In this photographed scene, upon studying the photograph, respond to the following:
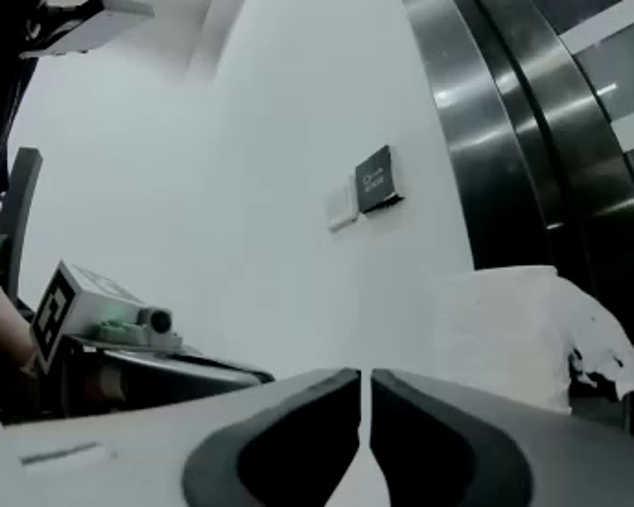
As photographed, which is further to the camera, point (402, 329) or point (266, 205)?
point (266, 205)

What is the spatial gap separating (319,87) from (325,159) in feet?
0.715

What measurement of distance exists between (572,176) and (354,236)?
36.2cm

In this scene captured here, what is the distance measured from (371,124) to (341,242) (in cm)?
22.0

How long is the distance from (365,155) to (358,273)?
20.6 cm

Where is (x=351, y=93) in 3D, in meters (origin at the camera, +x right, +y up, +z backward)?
(0.063, 0.330, -0.516)

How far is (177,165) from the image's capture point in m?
2.296

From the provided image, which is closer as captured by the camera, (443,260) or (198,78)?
(443,260)

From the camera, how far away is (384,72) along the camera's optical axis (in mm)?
434

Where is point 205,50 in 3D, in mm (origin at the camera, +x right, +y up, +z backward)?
(-1362, 2282, -2697)

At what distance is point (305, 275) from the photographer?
0.603m

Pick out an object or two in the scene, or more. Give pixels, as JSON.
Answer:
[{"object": "roll", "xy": [520, 323]}]

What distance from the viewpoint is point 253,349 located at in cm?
82.0

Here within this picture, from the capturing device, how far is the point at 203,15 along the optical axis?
9.126ft

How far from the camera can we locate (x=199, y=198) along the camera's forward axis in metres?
1.694

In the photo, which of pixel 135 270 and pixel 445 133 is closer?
pixel 445 133

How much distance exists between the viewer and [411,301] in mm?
361

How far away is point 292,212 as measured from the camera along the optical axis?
0.670 meters
